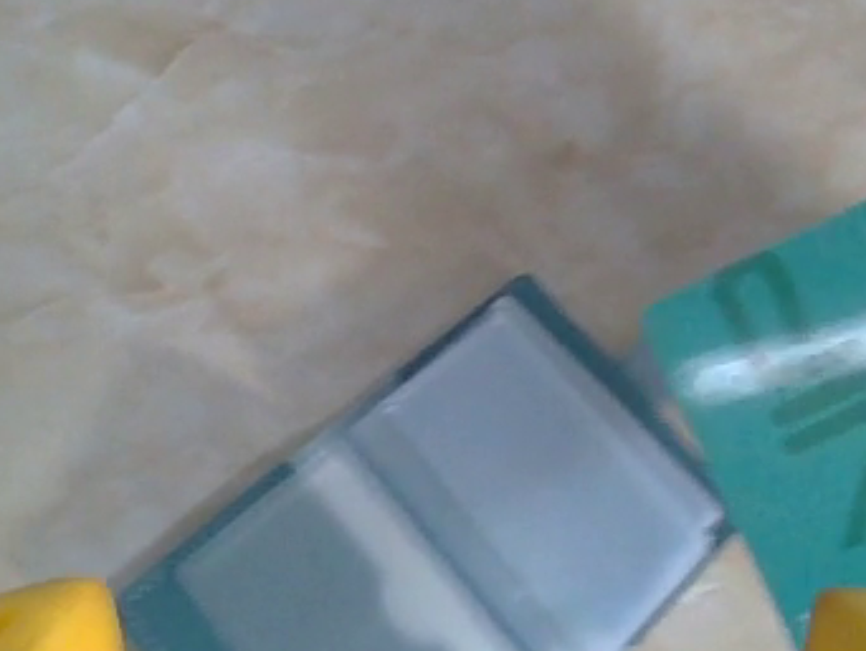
**If the hand sits mid-frame, which side of it, left or right, has more room to spare because of the thin teal plastic card near <852, 419>?**
left

**To blur out the thin teal plastic card near <852, 419> for privacy, which half of the image should I blur, right or left?**
right

